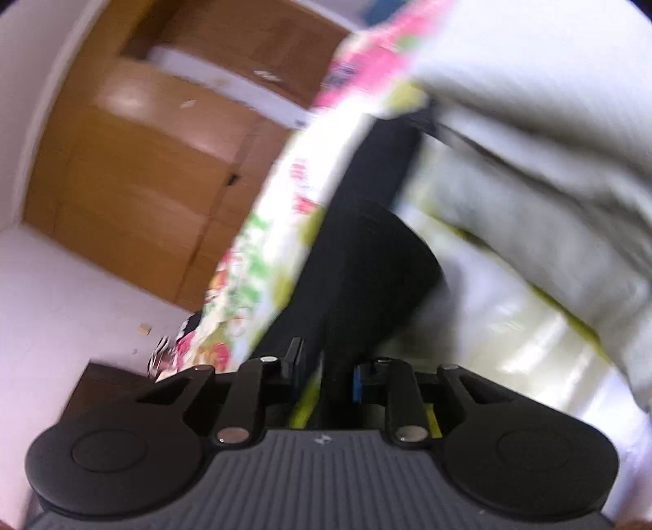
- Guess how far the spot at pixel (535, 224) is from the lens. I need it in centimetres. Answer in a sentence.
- From the viewpoint of this photo, the spot at pixel (535, 224) is 11.2 centimetres away.
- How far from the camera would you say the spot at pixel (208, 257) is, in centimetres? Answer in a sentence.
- The spot at pixel (208, 257) lies at roughly 222.1 centimetres from the camera.
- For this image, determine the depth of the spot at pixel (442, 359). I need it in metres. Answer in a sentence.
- Relative to the camera, the spot at pixel (442, 359) sits at a depth of 0.160 metres.
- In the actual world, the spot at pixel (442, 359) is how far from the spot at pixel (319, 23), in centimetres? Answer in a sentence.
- A string stretched from the spot at pixel (442, 359) to the spot at pixel (319, 23) would measure 290.5 centimetres.
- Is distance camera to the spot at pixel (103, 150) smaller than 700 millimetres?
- Nope
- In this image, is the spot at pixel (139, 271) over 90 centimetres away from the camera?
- Yep
